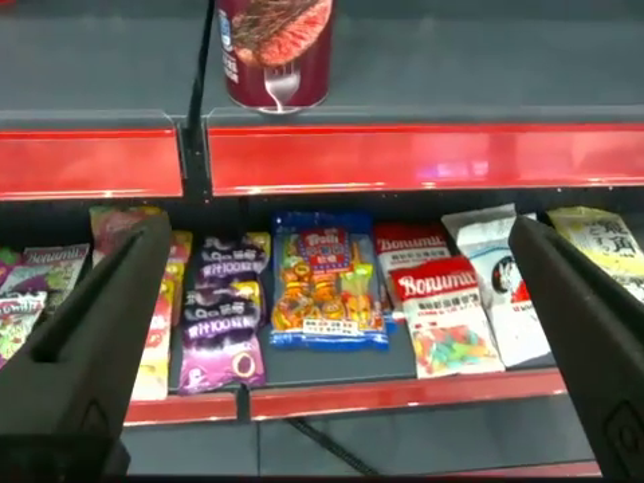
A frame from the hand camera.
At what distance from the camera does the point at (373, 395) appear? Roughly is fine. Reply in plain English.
The point at (373, 395) has a depth from the camera of 0.58 m.

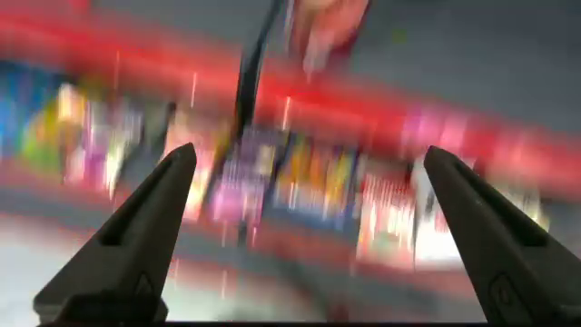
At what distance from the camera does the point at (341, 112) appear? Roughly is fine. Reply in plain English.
The point at (341, 112) has a depth from the camera of 0.26 m.

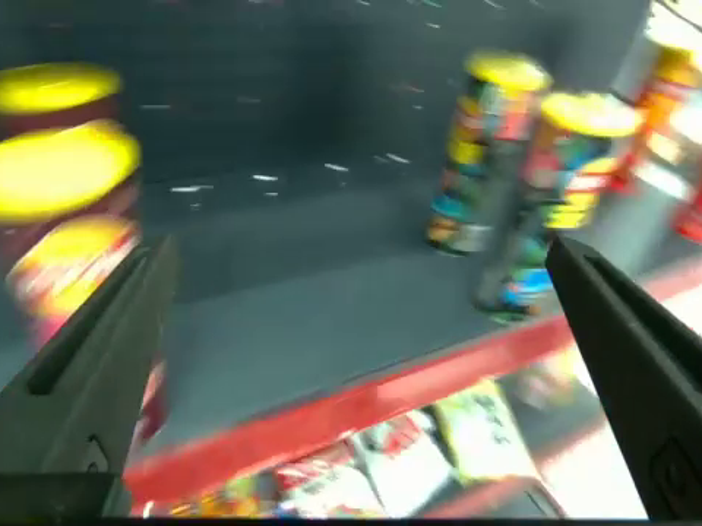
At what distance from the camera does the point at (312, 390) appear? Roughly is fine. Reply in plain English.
The point at (312, 390) has a depth from the camera of 0.38 m.

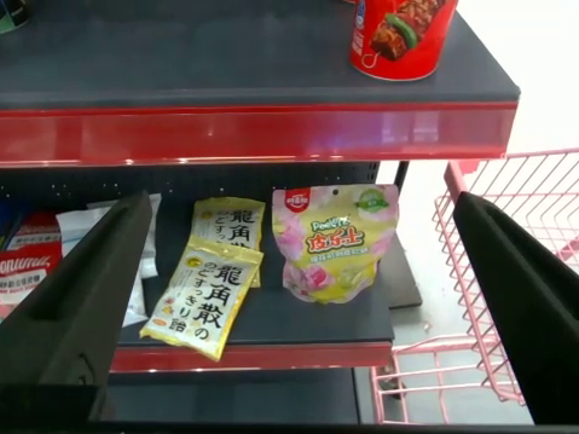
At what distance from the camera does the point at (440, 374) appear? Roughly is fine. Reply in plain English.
The point at (440, 374) has a depth from the camera of 1.06 m.

